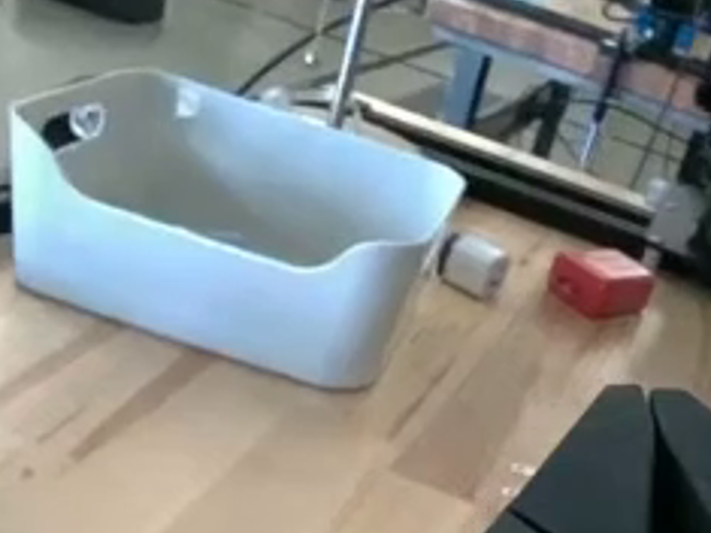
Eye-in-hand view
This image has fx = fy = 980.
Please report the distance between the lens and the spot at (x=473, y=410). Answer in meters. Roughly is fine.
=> 0.48
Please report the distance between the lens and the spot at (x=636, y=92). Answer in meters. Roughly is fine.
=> 2.09
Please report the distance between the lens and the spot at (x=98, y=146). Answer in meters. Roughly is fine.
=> 0.57
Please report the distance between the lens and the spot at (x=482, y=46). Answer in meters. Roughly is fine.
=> 2.12
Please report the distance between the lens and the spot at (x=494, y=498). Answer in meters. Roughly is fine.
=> 0.42
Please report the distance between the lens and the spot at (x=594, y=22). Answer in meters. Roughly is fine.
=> 2.15
